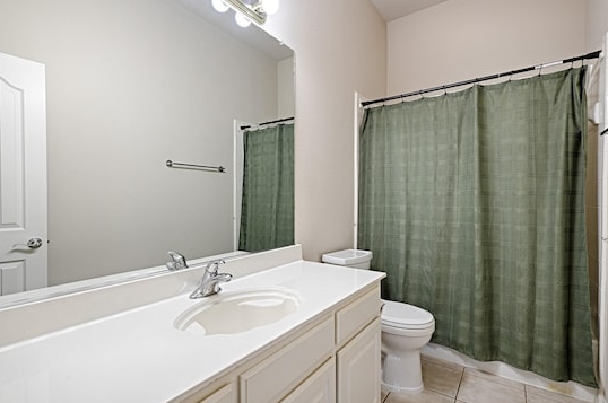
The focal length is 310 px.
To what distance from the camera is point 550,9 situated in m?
2.31

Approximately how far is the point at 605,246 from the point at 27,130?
2.47m

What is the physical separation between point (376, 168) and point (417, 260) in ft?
2.40

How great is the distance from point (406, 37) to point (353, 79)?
980 millimetres

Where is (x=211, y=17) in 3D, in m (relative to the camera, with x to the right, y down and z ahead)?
(-0.41, -0.81, 1.33)

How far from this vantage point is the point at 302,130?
1.81m

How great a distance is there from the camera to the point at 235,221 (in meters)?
1.43

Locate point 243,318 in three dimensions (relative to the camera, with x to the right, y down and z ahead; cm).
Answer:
(-23, 45, 117)

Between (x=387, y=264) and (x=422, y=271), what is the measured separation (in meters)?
0.25

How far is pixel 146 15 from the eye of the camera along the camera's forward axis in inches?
42.1

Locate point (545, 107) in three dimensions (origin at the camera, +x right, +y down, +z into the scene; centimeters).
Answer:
(139, -54, 184)

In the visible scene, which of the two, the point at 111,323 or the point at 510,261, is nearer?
the point at 111,323

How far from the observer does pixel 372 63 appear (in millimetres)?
2692

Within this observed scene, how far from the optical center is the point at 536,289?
1.85 metres

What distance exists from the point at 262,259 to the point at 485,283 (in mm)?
1446

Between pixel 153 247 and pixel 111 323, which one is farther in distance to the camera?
pixel 153 247

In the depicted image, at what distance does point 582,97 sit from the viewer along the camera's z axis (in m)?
1.75

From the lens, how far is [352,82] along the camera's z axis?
2.35 m

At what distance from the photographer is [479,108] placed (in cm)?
200

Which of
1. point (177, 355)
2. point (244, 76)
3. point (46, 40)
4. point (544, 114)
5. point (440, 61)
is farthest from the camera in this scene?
point (440, 61)

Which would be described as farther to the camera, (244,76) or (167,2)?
(244,76)

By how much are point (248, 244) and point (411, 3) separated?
2.57m

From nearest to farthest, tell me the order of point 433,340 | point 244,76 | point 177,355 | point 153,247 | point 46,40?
point 177,355 < point 46,40 < point 153,247 < point 244,76 < point 433,340
